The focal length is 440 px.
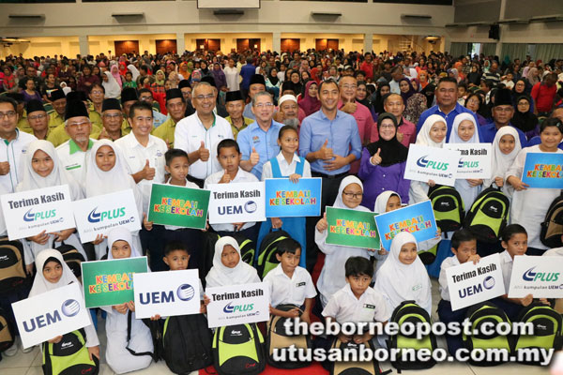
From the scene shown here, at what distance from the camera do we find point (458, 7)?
96.1ft

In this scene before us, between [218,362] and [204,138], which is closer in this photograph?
[218,362]

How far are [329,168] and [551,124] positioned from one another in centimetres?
237

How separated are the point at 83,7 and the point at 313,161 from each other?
89.8 feet

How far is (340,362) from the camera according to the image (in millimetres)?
3617

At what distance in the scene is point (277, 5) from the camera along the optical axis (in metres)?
27.8

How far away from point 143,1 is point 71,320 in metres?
27.4

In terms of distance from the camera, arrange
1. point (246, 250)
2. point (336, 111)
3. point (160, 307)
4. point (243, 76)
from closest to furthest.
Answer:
point (160, 307) < point (246, 250) < point (336, 111) < point (243, 76)

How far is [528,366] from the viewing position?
3.87 m

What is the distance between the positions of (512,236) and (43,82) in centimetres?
1198

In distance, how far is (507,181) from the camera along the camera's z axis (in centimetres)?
488

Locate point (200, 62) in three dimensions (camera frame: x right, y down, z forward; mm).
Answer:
(-2648, -4087, 14422)

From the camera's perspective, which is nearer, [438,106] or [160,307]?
[160,307]

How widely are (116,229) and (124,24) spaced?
1058 inches

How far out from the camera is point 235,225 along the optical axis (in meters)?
4.54

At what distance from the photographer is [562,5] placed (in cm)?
1928

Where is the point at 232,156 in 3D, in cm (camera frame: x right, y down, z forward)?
(-49, -31, 441)

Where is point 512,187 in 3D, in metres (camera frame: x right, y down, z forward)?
(2.54, -0.01, 4.86)

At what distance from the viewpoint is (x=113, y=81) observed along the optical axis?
39.9 feet

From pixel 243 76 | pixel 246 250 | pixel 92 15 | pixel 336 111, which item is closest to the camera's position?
pixel 246 250

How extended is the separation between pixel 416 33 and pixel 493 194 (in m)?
27.8

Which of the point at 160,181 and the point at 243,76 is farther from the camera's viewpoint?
the point at 243,76

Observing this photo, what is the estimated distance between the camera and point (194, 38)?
29.4 m
